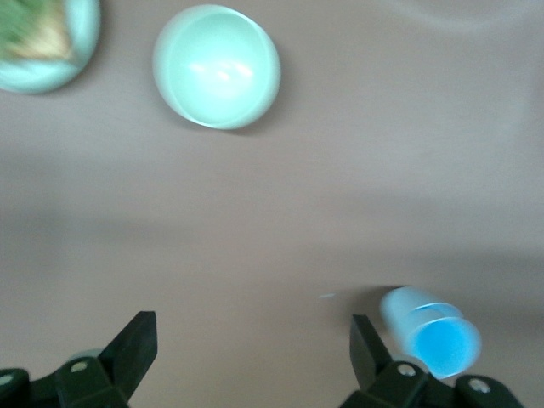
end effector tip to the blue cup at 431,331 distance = 34 cm
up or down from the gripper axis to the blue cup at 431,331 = down
